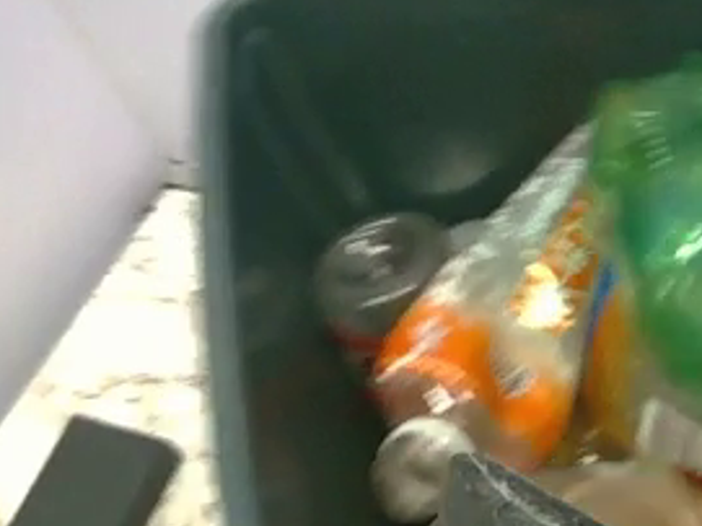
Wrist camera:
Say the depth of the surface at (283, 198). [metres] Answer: 0.411
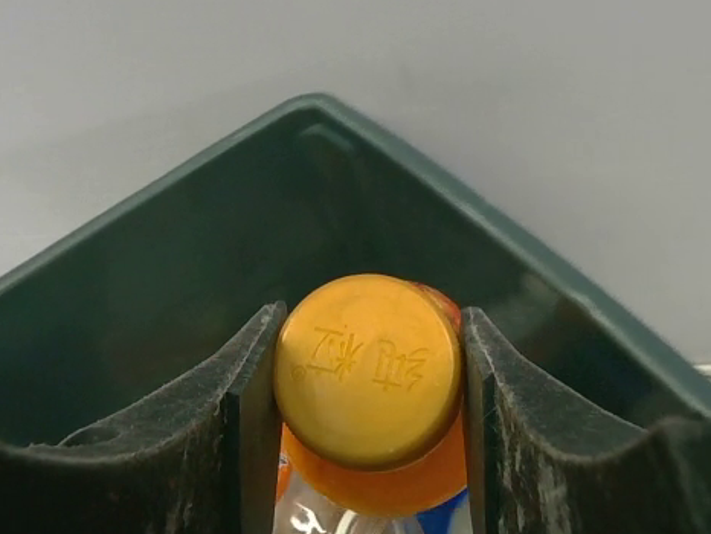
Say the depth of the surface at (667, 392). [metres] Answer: 0.164
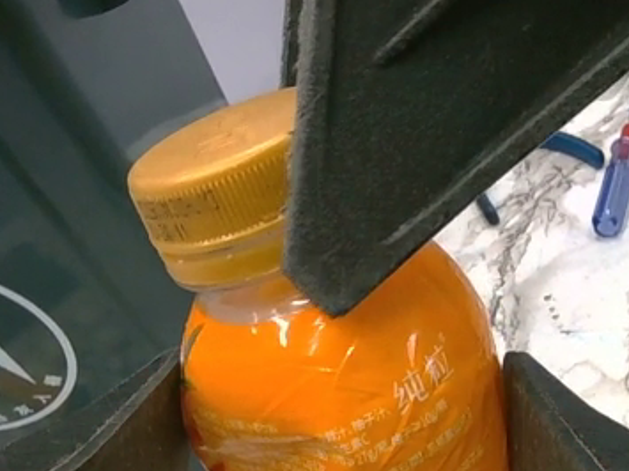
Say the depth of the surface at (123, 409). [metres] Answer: 0.110
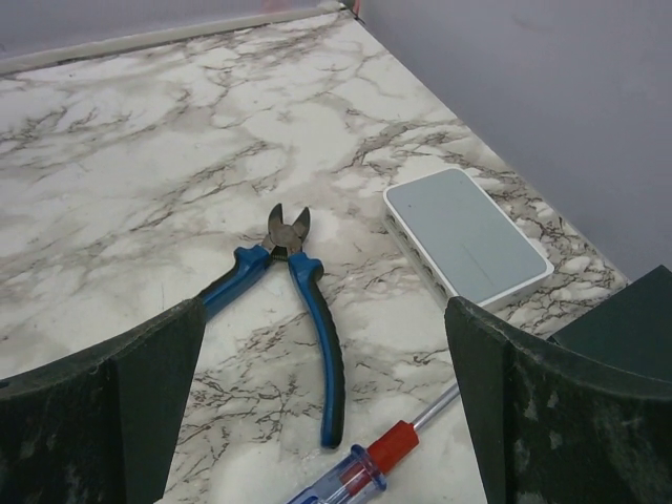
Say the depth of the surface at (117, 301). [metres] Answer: 0.247
